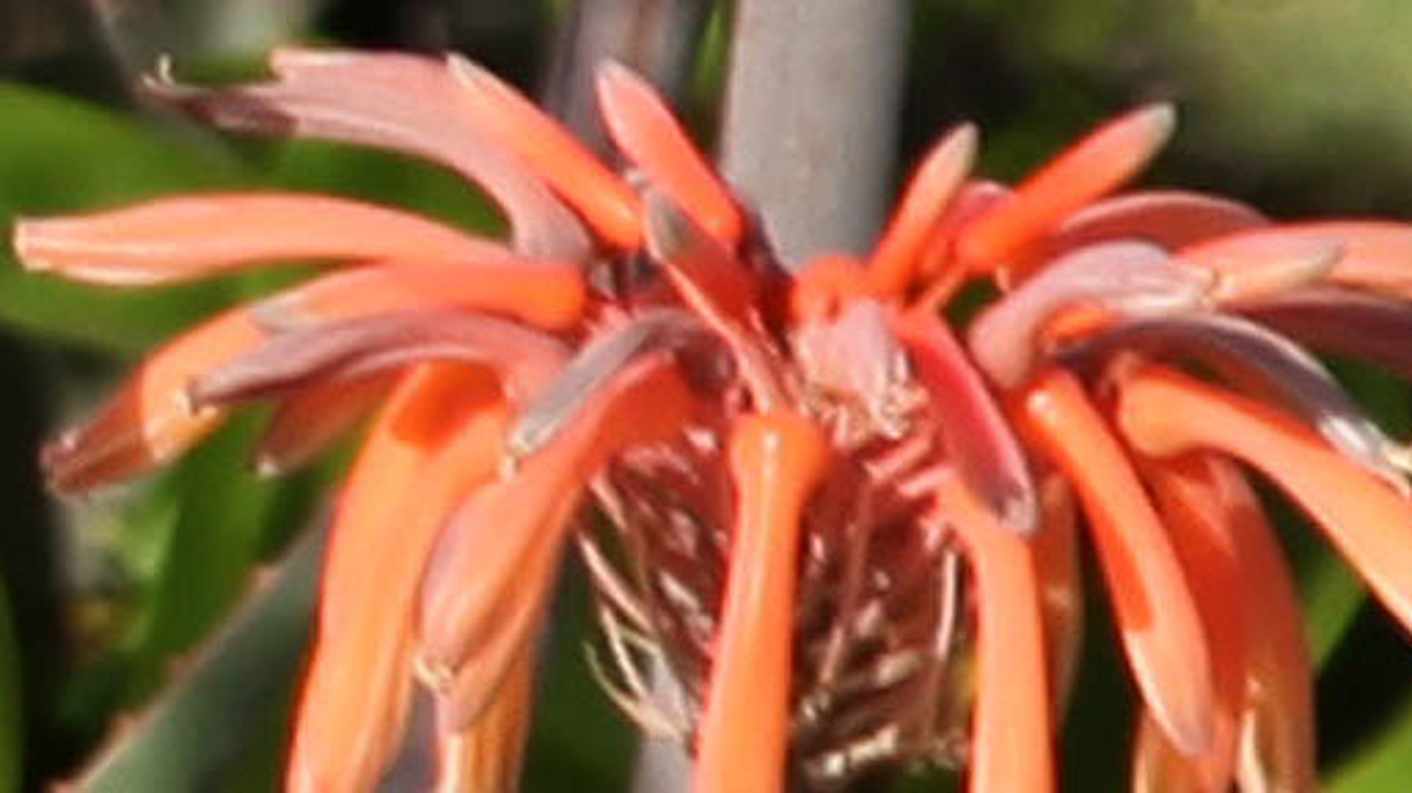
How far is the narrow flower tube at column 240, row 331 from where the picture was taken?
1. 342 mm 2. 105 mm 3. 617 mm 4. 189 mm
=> 1. 342 mm
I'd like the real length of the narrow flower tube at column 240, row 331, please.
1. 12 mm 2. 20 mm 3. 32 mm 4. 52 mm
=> 3. 32 mm
